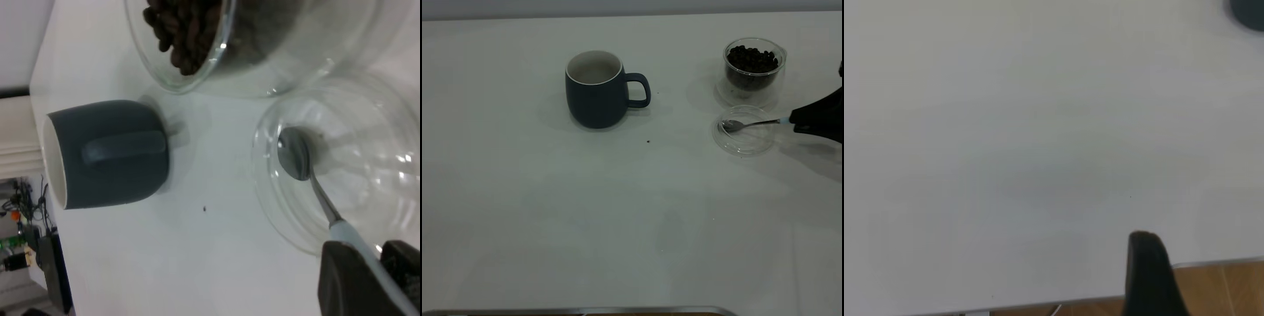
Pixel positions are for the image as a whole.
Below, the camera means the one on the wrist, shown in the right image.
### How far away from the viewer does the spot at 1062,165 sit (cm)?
50.8 centimeters

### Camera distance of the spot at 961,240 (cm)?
47.5 centimeters

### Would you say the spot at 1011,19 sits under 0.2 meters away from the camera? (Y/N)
N

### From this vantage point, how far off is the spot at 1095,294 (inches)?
17.7 inches

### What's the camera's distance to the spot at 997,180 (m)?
0.501 meters

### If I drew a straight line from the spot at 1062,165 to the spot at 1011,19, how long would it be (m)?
0.210 meters

